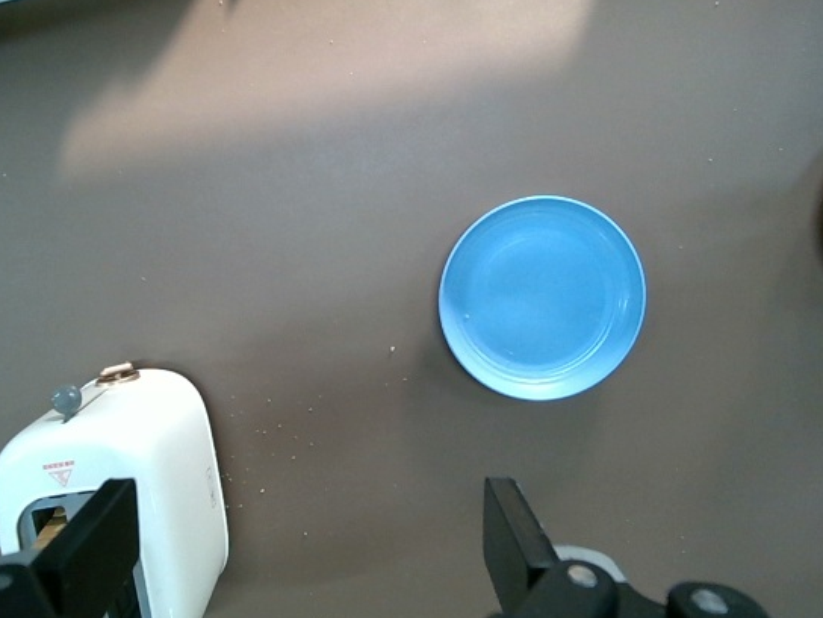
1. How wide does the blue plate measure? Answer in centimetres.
19.7 cm.
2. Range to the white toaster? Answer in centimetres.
44.4 cm.
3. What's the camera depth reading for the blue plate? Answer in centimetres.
57.7 cm.
